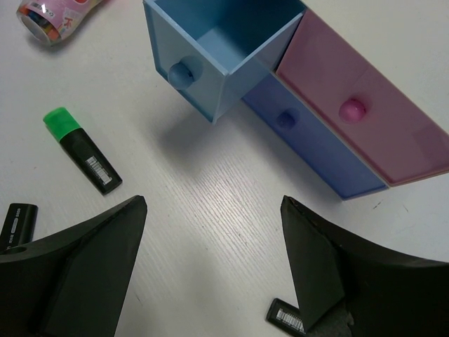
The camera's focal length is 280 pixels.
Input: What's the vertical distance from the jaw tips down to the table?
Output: 15.1 cm
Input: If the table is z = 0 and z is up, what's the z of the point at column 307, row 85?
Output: 10.0 cm
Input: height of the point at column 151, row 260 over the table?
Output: 0.0 cm
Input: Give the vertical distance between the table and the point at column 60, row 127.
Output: 1.6 cm
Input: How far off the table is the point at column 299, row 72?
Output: 10.4 cm
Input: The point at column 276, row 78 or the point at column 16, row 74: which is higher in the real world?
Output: The point at column 276, row 78
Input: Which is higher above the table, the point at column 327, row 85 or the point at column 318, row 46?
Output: The point at column 318, row 46
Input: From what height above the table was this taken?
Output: 29.8 cm
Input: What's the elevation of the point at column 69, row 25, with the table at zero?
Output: 2.4 cm
